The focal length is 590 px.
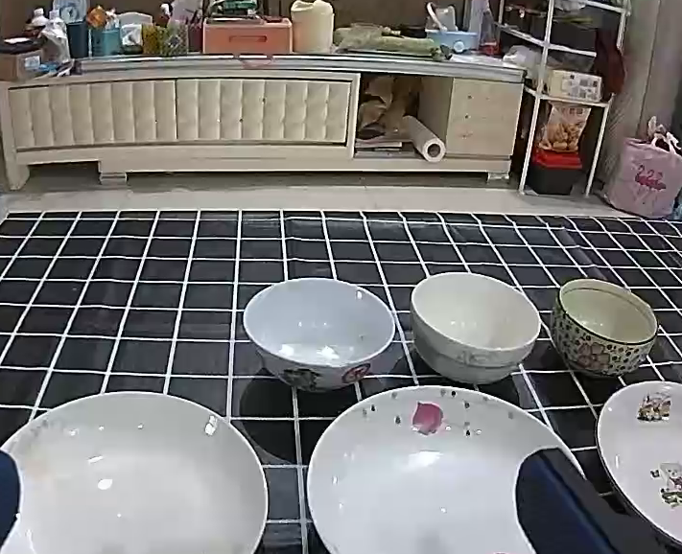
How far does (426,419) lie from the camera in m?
0.413

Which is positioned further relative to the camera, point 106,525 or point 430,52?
point 430,52

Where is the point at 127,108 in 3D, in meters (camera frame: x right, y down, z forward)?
(-0.639, -0.515, 1.649)

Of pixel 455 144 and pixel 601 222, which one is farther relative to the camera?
pixel 455 144

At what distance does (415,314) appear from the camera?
18.13 inches

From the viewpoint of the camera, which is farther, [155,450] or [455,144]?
[455,144]

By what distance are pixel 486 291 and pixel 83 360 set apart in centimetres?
35.2

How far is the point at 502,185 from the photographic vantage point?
6.628 feet

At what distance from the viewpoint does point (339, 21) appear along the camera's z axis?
1933 millimetres

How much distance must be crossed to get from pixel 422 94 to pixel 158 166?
983 millimetres

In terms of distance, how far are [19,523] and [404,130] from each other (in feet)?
6.219

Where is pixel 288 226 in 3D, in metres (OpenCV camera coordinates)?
(-0.061, -0.059, 0.687)

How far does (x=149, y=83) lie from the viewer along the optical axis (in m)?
1.620

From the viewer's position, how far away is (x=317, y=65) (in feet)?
5.529

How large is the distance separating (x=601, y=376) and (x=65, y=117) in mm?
1663

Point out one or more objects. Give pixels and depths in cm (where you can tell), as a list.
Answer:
- plain white plate [131,506]: 33.2 cm
- cluttered TV cabinet [256,103]: 172.7 cm
- small cartoon plate [678,468]: 39.6 cm
- black-and-white checked table [112,266]: 57.8 cm
- pale blue bowl [318,334]: 48.2 cm
- cream bowl [474,326]

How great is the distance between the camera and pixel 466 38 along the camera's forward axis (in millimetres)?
1942

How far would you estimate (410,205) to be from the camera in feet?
5.904
